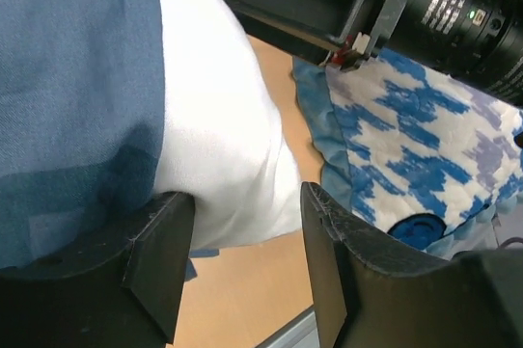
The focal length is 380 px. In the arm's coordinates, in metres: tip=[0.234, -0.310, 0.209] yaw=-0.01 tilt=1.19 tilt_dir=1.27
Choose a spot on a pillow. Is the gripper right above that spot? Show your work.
Pillow: at (216, 124)
Where the gripper would land: (243, 189)
Offset right in the picture ≈ -0.019 m
Offset up in the picture ≈ 0.022 m
Picture right, in the arm's axes = (cos(yaw), sin(yaw)) = (cos(-0.01), sin(-0.01)) = (1.000, -0.010)
Picture up, in the arm's axes = (-sin(yaw), cos(yaw)) = (0.010, 1.000)
Move = offset right * picture right + offset up * picture up = -0.019 * (1.000, -0.010) + 0.022 * (0.010, 1.000) = (-0.019, 0.022) m
Goal = tip + move = (0.234, -0.310) + (-0.019, 0.022) = (0.215, -0.288) m
Length of the move = sqrt((-0.019)^2 + 0.022^2) = 0.029 m
Lined up (within 0.02 m)? 0.029 >= 0.02, so no
